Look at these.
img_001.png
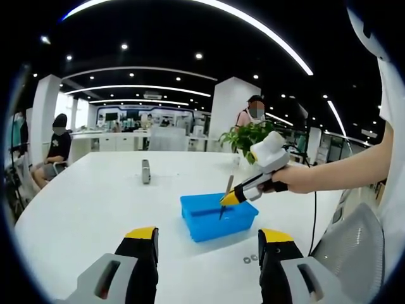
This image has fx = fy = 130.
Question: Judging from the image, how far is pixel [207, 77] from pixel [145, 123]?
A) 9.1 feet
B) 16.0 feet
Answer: A

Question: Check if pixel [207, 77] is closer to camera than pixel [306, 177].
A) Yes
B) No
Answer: B

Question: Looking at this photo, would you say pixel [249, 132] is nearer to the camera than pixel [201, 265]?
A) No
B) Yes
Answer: A

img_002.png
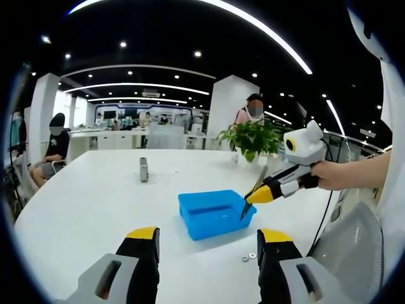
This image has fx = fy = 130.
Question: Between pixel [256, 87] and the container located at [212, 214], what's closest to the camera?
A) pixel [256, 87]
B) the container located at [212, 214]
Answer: B

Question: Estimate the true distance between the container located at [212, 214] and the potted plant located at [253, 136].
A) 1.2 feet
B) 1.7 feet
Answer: B

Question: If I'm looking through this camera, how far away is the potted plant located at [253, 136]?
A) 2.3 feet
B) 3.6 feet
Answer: A

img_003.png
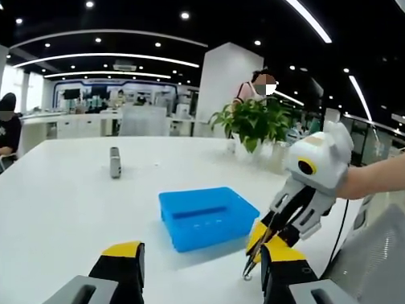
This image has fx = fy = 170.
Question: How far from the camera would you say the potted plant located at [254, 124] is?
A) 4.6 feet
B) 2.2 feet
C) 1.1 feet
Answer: B

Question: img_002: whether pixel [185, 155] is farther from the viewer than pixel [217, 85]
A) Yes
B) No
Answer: B

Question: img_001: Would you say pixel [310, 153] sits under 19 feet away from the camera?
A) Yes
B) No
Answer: A

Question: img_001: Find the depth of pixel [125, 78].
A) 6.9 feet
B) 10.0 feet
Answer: B

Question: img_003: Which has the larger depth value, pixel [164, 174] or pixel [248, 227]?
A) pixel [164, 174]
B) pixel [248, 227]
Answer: A

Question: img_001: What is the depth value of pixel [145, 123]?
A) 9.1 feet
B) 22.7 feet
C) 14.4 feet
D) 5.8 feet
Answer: C

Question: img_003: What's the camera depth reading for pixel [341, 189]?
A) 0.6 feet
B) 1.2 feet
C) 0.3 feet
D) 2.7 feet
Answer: A

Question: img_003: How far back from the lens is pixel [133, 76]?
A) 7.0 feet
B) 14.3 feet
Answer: B

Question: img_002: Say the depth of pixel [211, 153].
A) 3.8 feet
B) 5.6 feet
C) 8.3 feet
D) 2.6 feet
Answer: A

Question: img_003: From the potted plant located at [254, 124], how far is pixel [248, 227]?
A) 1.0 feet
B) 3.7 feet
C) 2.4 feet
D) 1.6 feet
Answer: D

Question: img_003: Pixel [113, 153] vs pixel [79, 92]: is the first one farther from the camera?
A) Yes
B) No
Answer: B

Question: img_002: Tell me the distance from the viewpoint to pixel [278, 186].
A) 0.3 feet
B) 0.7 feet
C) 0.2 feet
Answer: B

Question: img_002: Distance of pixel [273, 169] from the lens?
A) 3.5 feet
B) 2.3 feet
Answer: B

